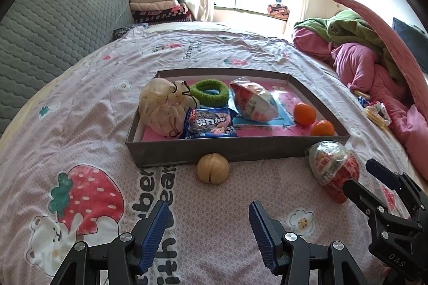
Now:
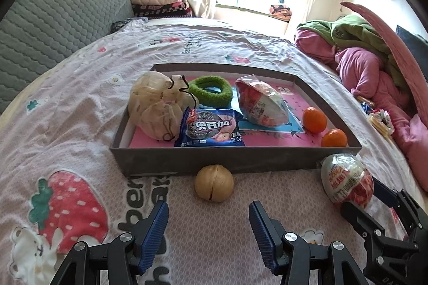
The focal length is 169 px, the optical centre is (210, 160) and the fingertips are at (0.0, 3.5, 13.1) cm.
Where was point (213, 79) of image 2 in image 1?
[212, 82]
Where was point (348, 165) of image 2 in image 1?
[332, 150]
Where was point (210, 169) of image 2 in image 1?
[208, 156]
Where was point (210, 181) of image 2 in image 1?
[208, 166]
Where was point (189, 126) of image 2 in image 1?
[191, 123]
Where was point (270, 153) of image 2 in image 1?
[260, 142]
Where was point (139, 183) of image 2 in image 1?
[150, 172]
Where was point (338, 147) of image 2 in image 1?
[324, 135]
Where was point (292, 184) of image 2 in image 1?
[281, 169]
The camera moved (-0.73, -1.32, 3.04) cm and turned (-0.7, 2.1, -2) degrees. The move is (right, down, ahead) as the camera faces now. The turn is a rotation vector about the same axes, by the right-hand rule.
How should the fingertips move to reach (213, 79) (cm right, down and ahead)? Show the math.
Match in image 1: (212, 82)
Lens distortion: small
Corrected for the turn = (212, 82) rotated by (0.7, -2.1, 2) degrees = (209, 79)
Parallax in x = 209 - 213 = -4 px, too small to triangulate
Depth by eye ≈ 24.9 cm
Right of the camera ≈ 0.6 cm
Down from the camera ≈ -13.0 cm
From the fingertips = (right, down, depth) - fingertips = (0.6, -13.0, 24.9) - (0.0, 3.5, 13.1) = (0.6, -16.5, 11.8) cm
If I closed now, would that point be between the fingertips? no
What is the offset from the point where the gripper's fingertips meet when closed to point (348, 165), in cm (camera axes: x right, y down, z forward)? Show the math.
Match in image 1: (332, 150)
Lens distortion: too large to triangulate
Depth by eye ≈ 12.5 cm
Right of the camera ≈ 13.7 cm
Down from the camera ≈ 0.5 cm
From the fingertips = (right, down, depth) - fingertips = (13.7, 0.5, 12.5) - (0.0, 3.5, 13.1) = (13.7, -3.0, -0.6) cm
If I closed now, would that point be between the fingertips? no
